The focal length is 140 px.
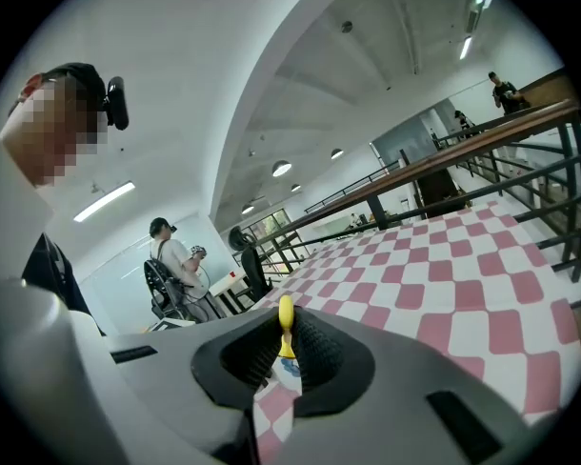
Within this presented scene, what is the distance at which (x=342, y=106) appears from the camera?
3.120 m

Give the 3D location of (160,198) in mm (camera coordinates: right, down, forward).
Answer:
(-2668, -703, 2302)

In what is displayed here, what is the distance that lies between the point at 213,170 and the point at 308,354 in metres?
2.154

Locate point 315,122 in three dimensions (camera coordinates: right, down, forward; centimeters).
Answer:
(71.1, -309.5, 342.5)

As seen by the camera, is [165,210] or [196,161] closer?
[196,161]

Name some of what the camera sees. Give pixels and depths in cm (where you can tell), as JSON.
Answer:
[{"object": "thin yellow handle", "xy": [284, 321], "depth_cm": 8.9}, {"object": "person", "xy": [179, 264]}, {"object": "dark railing", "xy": [479, 149]}]

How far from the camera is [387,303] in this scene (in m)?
0.295

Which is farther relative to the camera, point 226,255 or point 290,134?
point 290,134

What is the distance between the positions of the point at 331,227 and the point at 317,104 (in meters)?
4.633

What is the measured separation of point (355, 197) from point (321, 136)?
4.691 meters

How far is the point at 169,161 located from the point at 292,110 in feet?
9.112

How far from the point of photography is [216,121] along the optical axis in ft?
3.769

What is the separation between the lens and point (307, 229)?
660.5 cm

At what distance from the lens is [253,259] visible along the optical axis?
98.9 centimetres

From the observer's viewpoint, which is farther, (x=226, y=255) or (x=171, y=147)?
(x=226, y=255)

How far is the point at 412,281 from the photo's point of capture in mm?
297

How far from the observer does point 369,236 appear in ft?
2.294

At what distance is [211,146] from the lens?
144.7 cm
